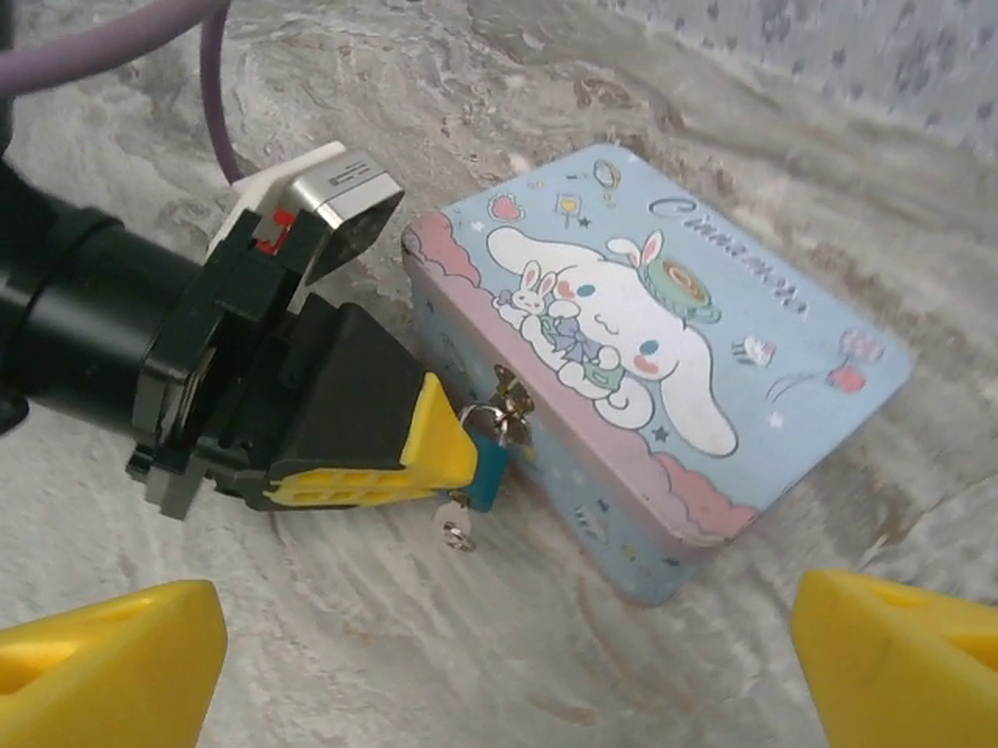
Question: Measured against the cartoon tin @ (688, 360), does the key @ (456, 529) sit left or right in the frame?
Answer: Left

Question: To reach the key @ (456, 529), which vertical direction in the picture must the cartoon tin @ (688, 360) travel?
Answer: Down

